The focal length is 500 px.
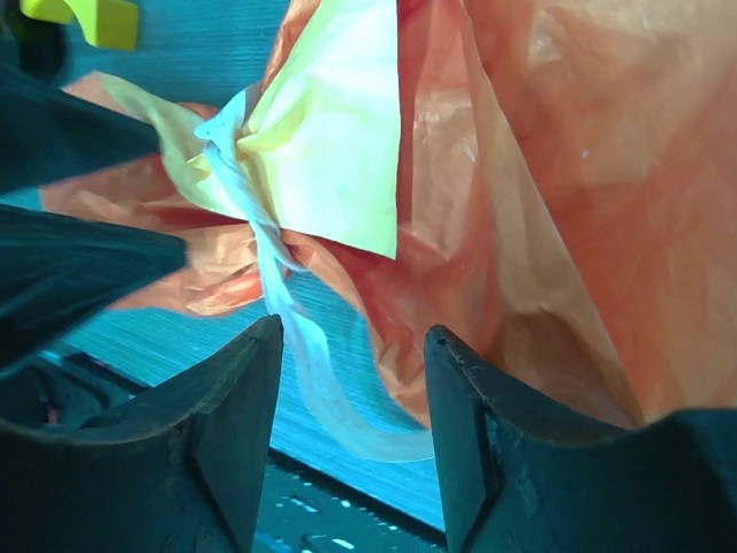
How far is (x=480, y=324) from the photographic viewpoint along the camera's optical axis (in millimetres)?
153

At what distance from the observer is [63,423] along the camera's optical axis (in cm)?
42.9

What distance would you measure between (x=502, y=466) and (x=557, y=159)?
0.114 metres

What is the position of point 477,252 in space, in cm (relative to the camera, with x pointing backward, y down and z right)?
(-15.3, -0.7, 3.3)

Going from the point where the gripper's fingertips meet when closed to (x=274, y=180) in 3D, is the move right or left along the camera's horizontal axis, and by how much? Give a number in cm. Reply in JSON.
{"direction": "left", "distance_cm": 2.8}

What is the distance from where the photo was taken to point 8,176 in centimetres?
21.3

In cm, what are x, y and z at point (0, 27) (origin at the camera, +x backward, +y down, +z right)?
(-28.5, -14.6, -21.5)

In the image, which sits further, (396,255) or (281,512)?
(281,512)

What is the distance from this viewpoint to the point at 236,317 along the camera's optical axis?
0.976 ft

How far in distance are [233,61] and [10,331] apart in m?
0.163

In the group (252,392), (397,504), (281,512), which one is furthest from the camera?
(281,512)

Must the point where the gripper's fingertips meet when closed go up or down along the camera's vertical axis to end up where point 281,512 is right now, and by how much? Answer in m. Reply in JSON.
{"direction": "down", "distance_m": 0.134}

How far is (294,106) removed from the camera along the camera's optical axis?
0.158 m

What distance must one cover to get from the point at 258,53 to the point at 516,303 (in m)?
0.183

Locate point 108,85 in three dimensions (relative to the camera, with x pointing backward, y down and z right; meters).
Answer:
(-0.242, -0.094, -0.128)

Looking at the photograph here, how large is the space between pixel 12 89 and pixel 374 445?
0.713 feet

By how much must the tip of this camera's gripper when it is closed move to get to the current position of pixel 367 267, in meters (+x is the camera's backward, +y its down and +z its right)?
(-0.026, -0.020, 0.005)

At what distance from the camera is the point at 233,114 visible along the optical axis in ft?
0.566

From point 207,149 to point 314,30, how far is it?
2.29 inches

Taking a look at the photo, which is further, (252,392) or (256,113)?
(256,113)

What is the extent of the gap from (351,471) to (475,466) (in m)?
0.210

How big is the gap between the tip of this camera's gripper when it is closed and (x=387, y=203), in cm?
4.3

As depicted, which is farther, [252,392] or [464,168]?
[464,168]

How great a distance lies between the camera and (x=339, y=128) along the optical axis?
0.157 meters

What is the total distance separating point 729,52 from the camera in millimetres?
130

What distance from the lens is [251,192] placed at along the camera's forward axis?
0.181m

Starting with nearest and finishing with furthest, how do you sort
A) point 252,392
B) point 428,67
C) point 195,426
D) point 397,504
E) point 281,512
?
point 195,426 → point 252,392 → point 428,67 → point 397,504 → point 281,512
